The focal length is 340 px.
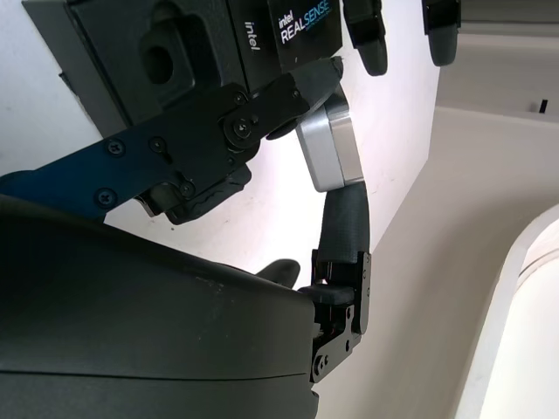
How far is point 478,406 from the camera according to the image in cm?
44.3

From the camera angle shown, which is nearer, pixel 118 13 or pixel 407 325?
pixel 118 13

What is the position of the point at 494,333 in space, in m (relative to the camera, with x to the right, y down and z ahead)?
(0.297, 0.177, 0.487)

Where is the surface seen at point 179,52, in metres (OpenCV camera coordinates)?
(-0.063, -0.093, 0.201)

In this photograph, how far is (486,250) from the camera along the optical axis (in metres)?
0.712

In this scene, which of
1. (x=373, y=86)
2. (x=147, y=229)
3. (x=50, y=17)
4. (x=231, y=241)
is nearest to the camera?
(x=50, y=17)

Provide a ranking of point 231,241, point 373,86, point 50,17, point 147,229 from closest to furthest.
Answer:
point 50,17 < point 147,229 < point 231,241 < point 373,86

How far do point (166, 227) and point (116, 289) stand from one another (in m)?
0.215

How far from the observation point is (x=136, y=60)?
0.520 ft

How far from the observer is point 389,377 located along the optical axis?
0.577 m

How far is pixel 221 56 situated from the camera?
201 millimetres

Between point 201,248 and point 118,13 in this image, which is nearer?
point 118,13

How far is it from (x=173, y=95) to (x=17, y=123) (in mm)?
79

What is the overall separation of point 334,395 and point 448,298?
28.1 centimetres

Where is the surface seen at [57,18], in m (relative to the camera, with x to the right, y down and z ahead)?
(-0.094, -0.078, 0.139)

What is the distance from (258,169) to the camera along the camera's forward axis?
33.4cm

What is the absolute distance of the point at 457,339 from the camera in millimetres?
598

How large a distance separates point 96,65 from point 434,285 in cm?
68.0

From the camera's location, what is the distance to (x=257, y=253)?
15.01 inches

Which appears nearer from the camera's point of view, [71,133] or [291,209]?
[71,133]

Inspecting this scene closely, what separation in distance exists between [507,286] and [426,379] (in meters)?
0.199

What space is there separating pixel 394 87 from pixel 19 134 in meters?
0.521

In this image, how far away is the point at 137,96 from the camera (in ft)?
0.539
